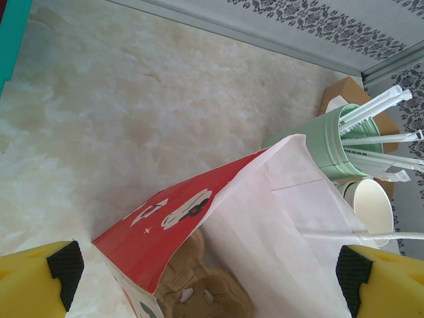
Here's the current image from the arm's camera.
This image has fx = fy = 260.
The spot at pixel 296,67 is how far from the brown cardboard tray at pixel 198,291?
49.8 cm
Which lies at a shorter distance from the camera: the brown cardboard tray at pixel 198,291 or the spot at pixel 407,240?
the brown cardboard tray at pixel 198,291
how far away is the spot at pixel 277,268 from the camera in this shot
24.1 cm
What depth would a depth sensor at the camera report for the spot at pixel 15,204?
28.6 cm
